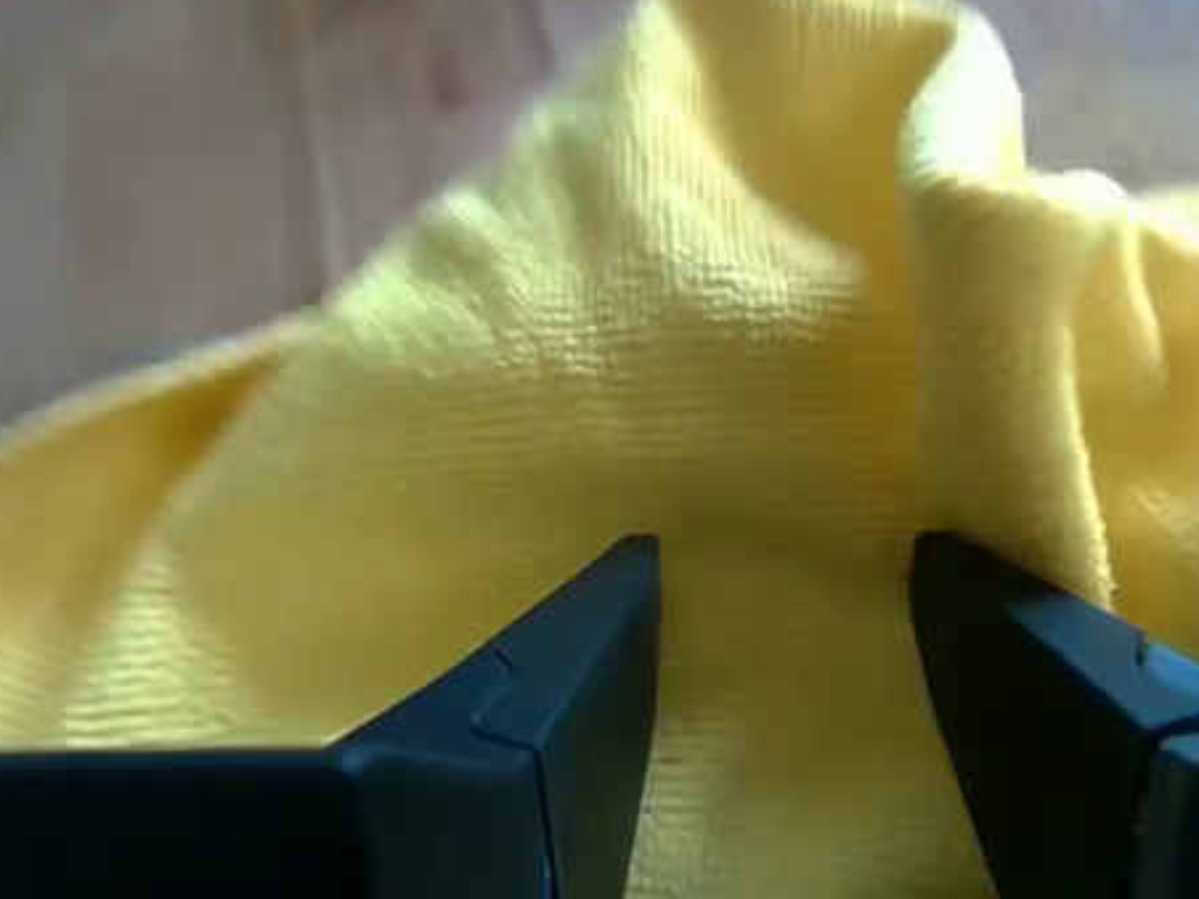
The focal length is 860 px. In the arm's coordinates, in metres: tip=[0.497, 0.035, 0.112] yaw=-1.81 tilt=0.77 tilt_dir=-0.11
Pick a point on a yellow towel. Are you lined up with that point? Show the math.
Yellow towel: at (765, 332)
Where the gripper would land if lowered straight down: (802, 570)
Offset right in the image ≈ -0.002 m
Offset up in the image ≈ 0.025 m
Image right, in the arm's axes = (cos(yaw), sin(yaw)) = (cos(-1.81), sin(-1.81)) = (-0.237, -0.972)
Image up, in the arm's axes = (-sin(yaw), cos(yaw)) = (0.972, -0.237)
Move = offset right × image right + offset up × image up = -0.002 × (-0.237, -0.972) + 0.025 × (0.972, -0.237) = (0.025, -0.004) m
New position = tip + move = (0.497, 0.035) + (0.025, -0.004) = (0.522, 0.031) m
Length of the move = √(0.025² + (-0.004)²) = 0.025 m
Lined up (within 0.02 m)? 0.025 ≥ 0.02, so no
